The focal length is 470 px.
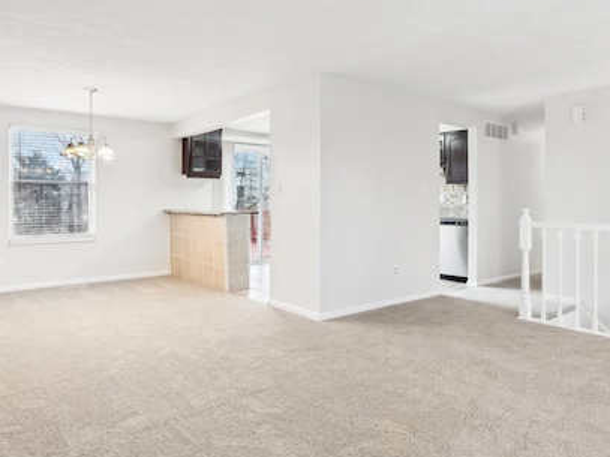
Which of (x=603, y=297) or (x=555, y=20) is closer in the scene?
(x=555, y=20)

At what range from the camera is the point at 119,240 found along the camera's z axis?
720cm

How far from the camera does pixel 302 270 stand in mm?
4942

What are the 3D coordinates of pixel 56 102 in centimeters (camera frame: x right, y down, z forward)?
(-320, -162, 599)

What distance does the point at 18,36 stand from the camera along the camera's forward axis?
3.59 m

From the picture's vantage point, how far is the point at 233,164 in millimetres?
8720

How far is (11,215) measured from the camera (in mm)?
6312

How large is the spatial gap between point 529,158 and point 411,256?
11.2 feet

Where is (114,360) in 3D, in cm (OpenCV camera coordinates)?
(-144, 99, 360)

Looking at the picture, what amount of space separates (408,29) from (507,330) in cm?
280

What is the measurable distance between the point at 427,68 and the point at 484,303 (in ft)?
9.07

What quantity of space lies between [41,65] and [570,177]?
5748mm

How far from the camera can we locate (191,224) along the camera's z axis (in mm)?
7155

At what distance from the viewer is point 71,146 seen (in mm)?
5934

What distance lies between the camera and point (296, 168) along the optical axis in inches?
196

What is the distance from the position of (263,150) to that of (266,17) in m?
5.90

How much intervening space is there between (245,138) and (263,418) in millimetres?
6503

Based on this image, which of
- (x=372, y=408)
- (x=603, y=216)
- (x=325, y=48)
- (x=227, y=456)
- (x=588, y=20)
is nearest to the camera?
(x=227, y=456)

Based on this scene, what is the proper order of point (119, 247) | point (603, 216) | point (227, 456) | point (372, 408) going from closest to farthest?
point (227, 456), point (372, 408), point (603, 216), point (119, 247)

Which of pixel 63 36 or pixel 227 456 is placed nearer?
pixel 227 456

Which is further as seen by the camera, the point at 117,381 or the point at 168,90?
the point at 168,90

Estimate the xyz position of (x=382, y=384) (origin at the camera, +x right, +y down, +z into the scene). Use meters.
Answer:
(0.51, 1.02, 3.10)

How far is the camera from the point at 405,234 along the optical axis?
18.1ft
